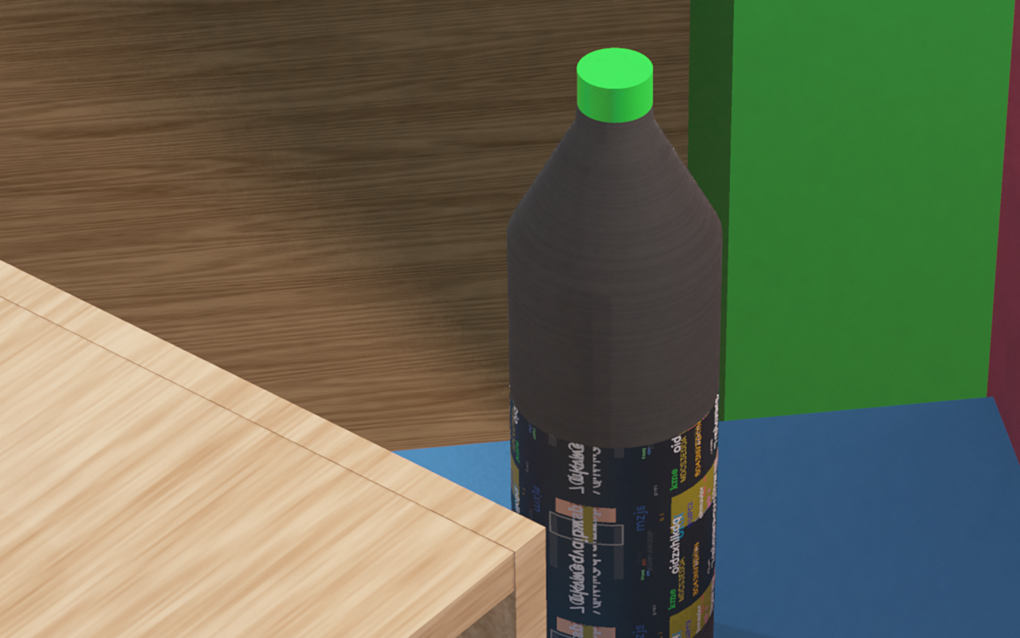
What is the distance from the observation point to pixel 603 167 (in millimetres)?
1569

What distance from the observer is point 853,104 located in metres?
2.742

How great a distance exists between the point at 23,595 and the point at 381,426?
1786 mm

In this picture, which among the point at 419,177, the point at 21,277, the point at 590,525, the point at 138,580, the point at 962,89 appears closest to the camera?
the point at 138,580

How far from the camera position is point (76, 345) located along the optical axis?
150.5cm

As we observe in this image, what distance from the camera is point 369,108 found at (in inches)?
139.85

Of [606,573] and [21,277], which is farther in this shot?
[606,573]

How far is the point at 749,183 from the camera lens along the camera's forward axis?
2769 mm

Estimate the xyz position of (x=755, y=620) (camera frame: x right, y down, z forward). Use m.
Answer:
(0.110, 0.135, 1.770)

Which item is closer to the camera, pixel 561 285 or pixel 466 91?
pixel 561 285

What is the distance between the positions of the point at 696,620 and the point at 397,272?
5.460ft

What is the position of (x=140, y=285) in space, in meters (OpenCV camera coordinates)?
(-0.312, -0.029, 3.333)

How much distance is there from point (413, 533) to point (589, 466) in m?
0.229

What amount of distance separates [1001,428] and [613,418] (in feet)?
1.089

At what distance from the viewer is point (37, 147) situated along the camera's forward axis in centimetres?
350.6

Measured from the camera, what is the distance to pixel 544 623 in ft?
4.712

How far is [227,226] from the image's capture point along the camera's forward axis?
3403 millimetres
